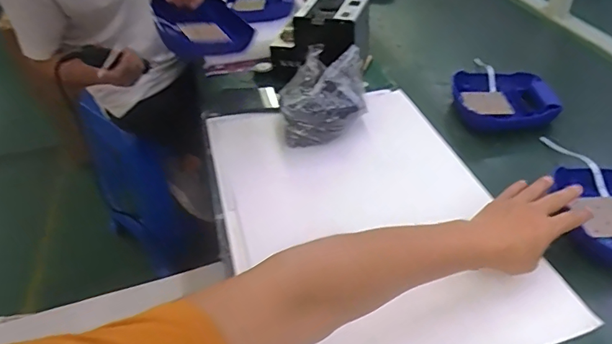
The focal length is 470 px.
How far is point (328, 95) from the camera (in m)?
0.78
